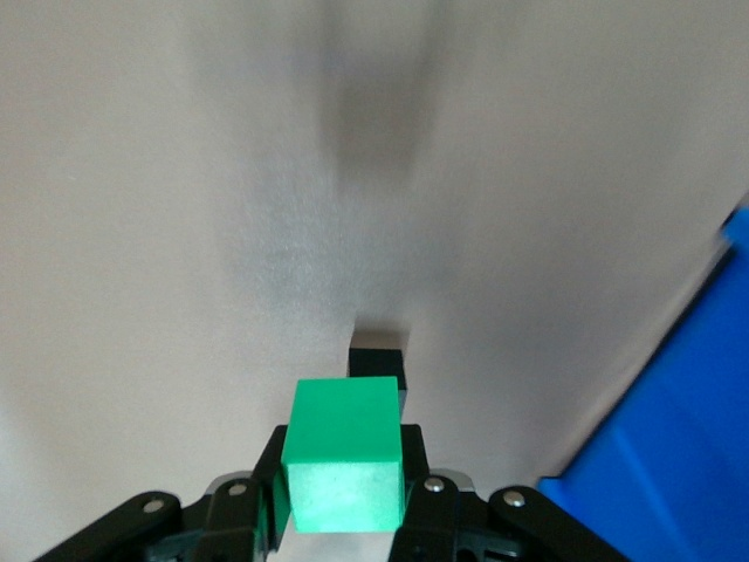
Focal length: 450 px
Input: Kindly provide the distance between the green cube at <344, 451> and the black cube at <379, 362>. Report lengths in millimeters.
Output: approximately 155 mm
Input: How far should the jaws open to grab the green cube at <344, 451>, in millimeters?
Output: approximately 35 mm
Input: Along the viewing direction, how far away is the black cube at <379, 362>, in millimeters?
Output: approximately 285 mm
